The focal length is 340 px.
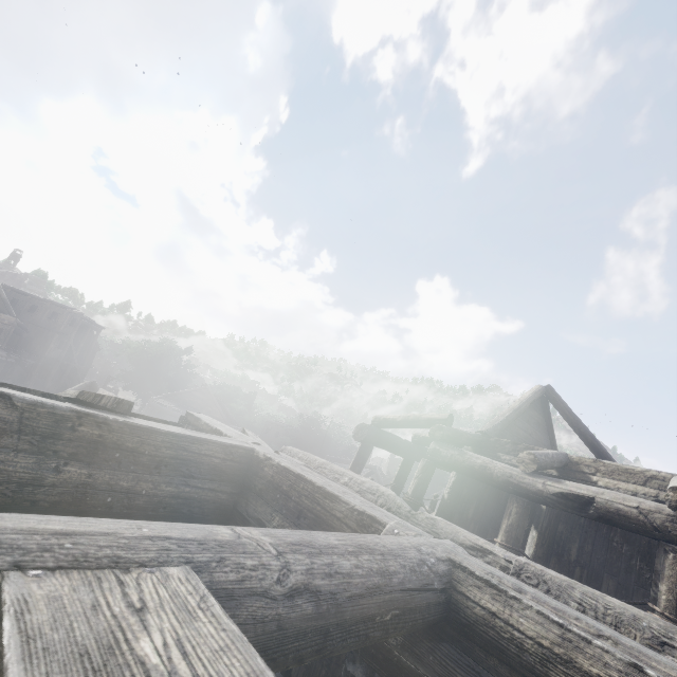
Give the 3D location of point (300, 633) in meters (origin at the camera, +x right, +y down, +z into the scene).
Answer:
(-0.13, 1.02, 1.17)

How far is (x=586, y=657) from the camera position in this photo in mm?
1550

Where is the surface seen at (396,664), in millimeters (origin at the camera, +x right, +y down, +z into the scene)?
(346, 1958, 2031)

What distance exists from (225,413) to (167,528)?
57085mm

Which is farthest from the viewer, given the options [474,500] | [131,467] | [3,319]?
[3,319]

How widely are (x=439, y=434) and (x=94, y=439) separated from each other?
761 centimetres

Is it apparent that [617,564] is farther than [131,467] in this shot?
Yes

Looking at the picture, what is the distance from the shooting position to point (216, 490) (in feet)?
11.8

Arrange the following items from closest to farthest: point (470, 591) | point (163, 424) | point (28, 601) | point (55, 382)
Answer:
point (28, 601) < point (470, 591) < point (163, 424) < point (55, 382)

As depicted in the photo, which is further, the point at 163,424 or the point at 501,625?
the point at 163,424

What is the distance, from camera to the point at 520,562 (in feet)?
11.8

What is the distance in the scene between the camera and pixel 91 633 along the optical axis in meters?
0.62

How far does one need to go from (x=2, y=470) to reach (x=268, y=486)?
209 cm

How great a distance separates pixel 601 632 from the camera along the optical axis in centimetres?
164

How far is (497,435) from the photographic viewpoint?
1149cm

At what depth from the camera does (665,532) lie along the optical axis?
5.28 meters

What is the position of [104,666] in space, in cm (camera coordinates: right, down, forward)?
(-39, 54, 56)

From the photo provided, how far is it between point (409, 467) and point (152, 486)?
10093mm

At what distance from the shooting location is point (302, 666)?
4.89 m

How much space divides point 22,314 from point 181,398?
61.9 feet

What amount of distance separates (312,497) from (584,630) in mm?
2010

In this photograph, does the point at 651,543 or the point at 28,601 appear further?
the point at 651,543

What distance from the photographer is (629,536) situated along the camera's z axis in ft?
23.3
